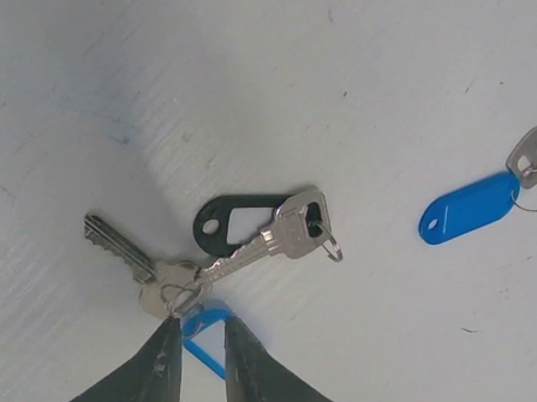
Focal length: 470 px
If the camera image were mistakenly flipped horizontally, would the blue tag at (477,204) appear to the right or left of the gripper?
Left
Taking x to grow rightward, would the offset dx = x_centre - x_object for the silver key at (533,156) be negative or positive?
Negative
